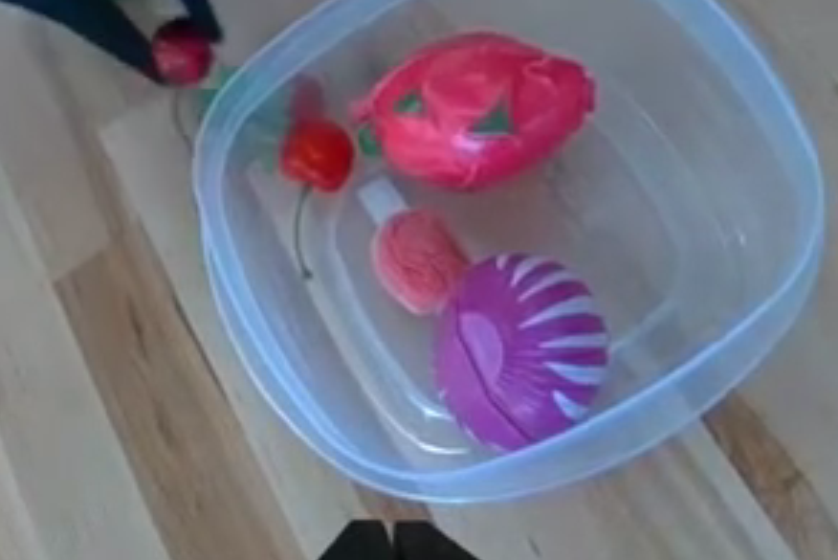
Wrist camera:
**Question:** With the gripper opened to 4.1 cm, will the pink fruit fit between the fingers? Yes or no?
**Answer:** No.

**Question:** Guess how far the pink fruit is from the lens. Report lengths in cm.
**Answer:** 27.3

